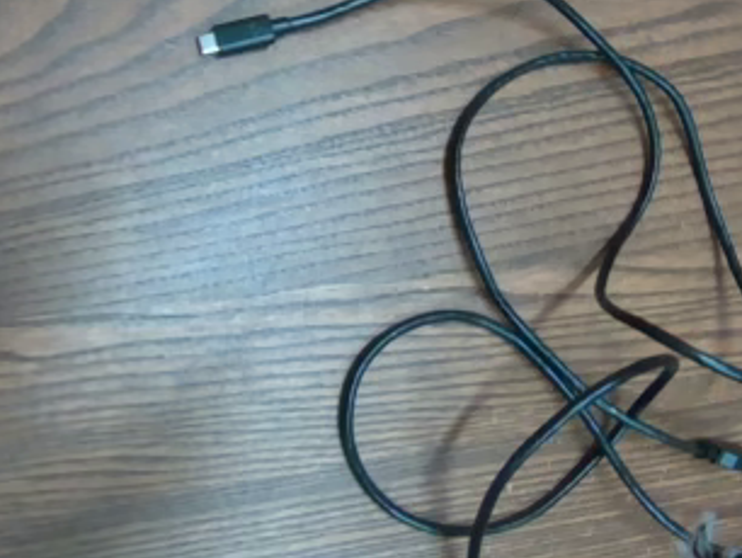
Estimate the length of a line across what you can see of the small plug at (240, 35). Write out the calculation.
True span ≈ 3.0 cm
Edges: (200, 45), (274, 28)
Span in pixels = √((274 - 200)² + (45 - 28)²) = 76 px
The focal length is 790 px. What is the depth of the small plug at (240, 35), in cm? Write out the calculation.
Depth = focal length × true span / span in pixels = 790 × 3.0 / 76 = 31.2 cm
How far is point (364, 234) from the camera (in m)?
0.327
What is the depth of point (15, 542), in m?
0.287
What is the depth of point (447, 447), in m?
0.335
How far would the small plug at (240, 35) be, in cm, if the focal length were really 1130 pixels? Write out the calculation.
Depth = focal length × true span / span in pixels = 1130 × 3.0 / 76 = 44.6 cm
